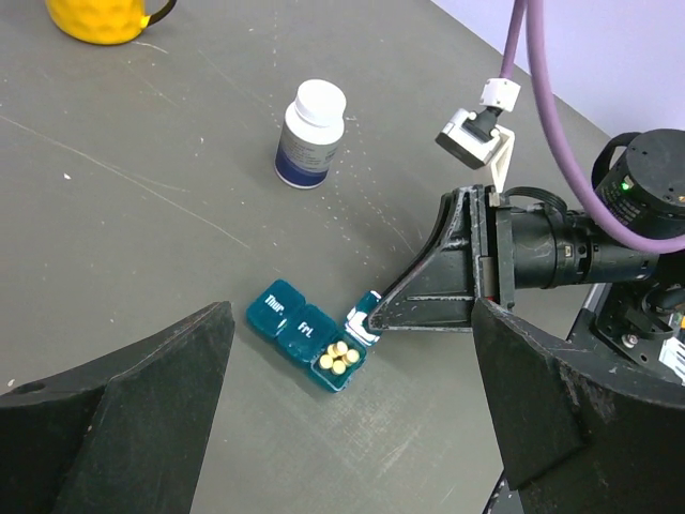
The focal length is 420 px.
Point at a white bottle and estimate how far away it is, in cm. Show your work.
Position in the image: (313, 133)
Edge pixels: (289, 185), (330, 82)
Span in pixels = sqrt((330 - 289)^2 + (185 - 82)^2) = 111 px
Actual span: about 9.7 cm
Depth = focal length * actual span / span in pixels = 420 * 9.7 / 111 = 36.7 cm
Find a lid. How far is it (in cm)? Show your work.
Position in the image: (319, 102)
Edge pixels: (298, 91), (343, 114)
Span in pixels = sqrt((343 - 298)^2 + (114 - 91)^2) = 51 px
Actual span: about 3.9 cm
Depth = focal length * actual span / span in pixels = 420 * 3.9 / 51 = 32.1 cm
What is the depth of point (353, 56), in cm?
51.9
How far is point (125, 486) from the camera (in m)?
0.080
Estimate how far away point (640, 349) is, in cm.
40.2
